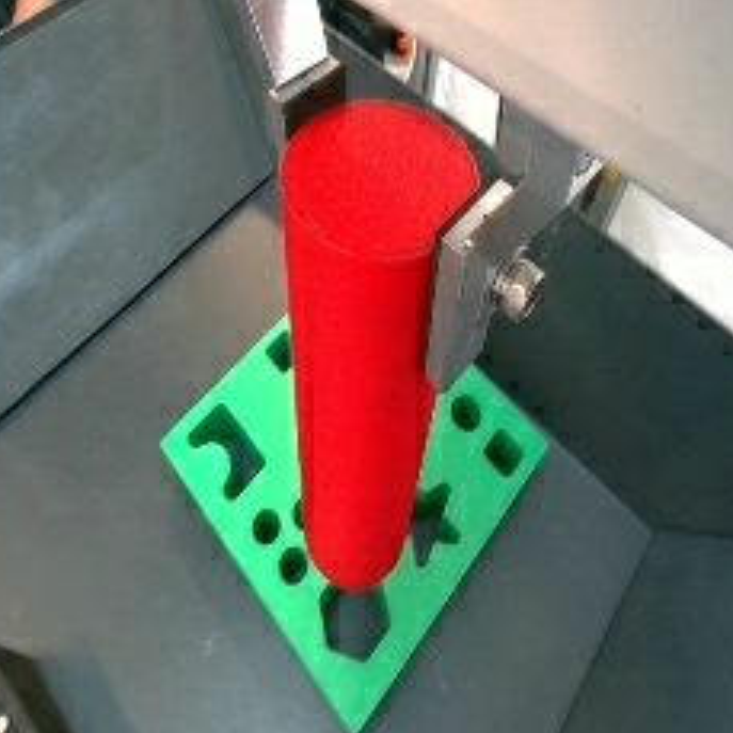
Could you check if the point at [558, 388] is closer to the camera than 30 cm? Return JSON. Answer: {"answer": false}
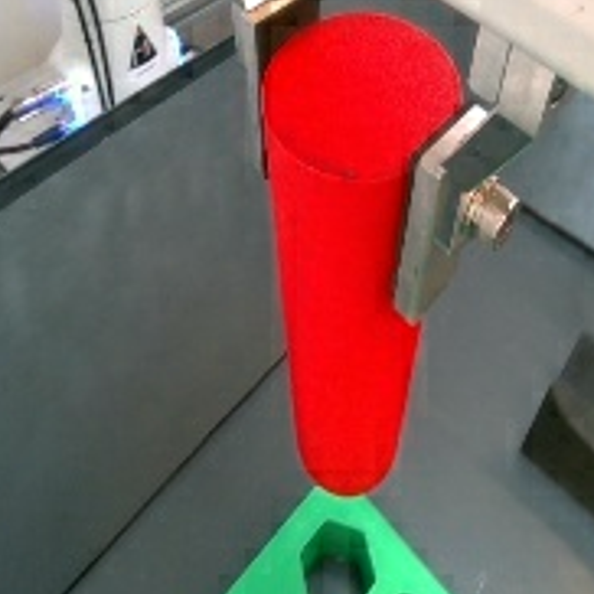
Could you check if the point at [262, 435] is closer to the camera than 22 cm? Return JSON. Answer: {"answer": false}
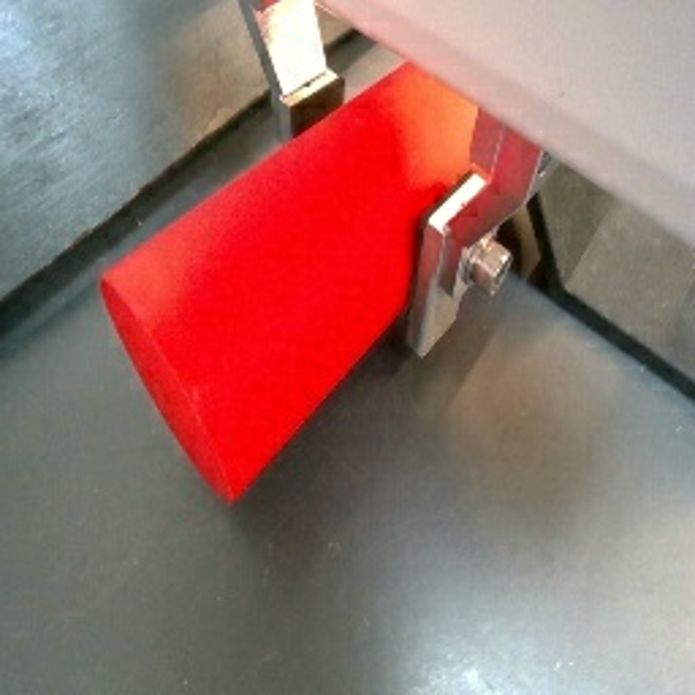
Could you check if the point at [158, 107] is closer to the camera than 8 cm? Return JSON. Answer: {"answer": false}
